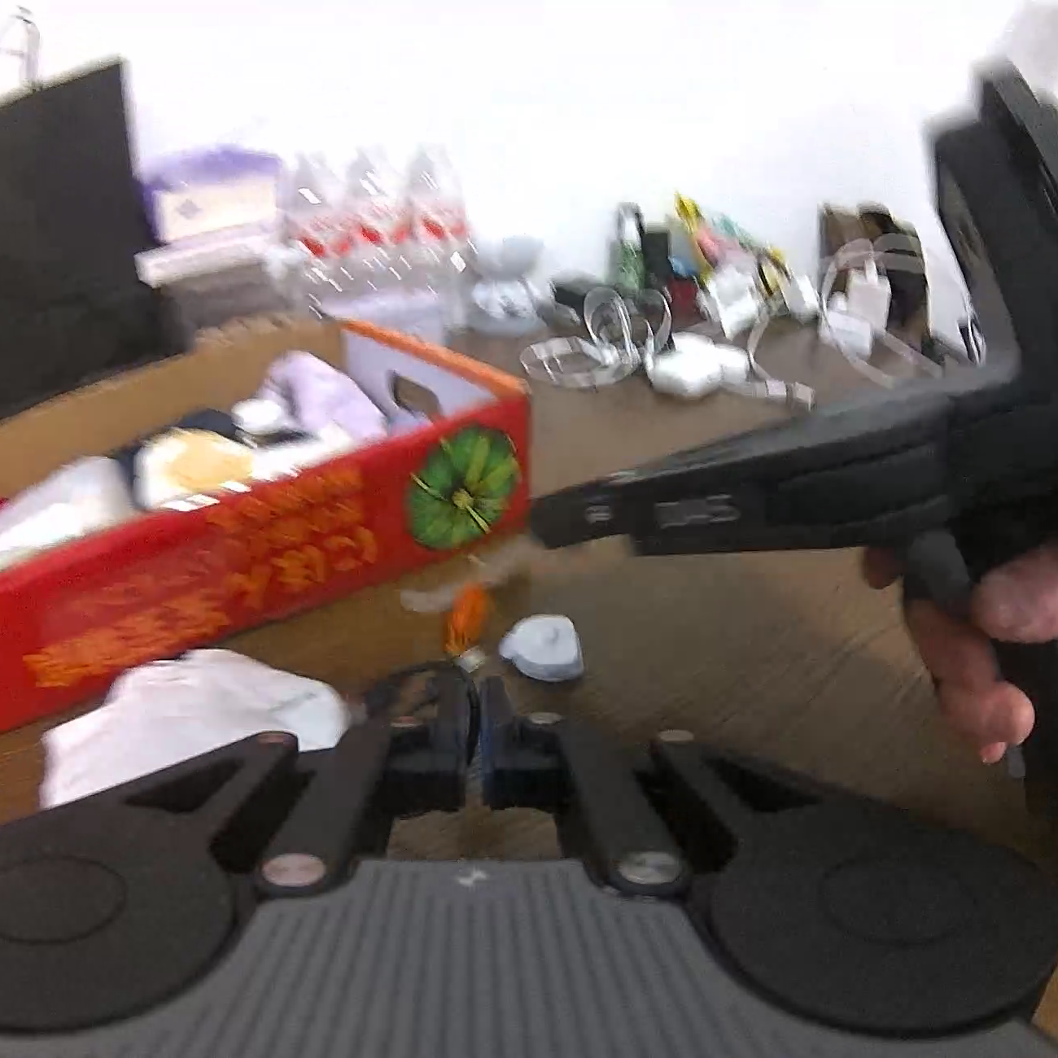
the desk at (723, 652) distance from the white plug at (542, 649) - 0.07 meters.
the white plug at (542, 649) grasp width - 0.03 meters.
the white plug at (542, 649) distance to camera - 0.22 meters.
